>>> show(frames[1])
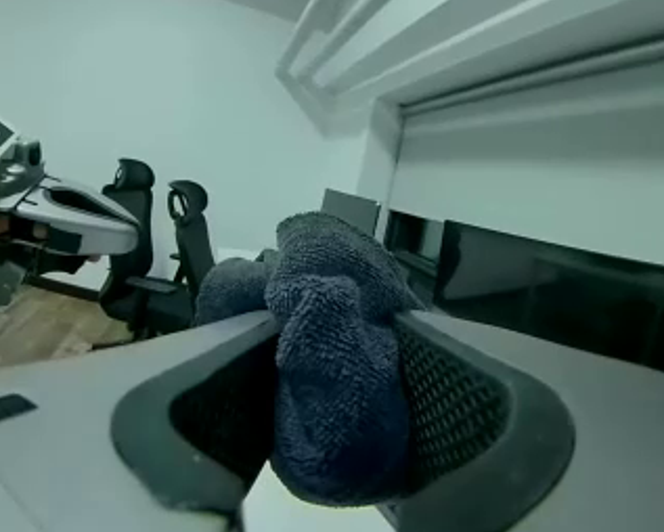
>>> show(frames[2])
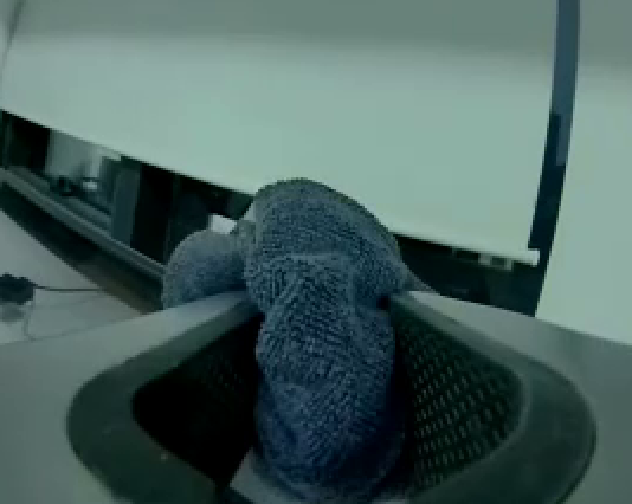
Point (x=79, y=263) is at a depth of 1.00 m.
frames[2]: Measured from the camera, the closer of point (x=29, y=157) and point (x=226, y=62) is point (x=226, y=62).
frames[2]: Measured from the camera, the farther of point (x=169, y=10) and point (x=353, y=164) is point (x=169, y=10).
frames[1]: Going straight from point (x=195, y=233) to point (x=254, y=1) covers 2.05 m.
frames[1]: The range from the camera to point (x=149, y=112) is 1.95 m.
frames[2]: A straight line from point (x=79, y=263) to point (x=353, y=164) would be 0.90 m long.
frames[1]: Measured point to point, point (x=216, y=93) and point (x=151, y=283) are 1.49 m apart.
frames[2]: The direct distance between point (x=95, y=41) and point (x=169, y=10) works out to 0.29 m.
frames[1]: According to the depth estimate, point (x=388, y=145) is 1.71 m from the camera.
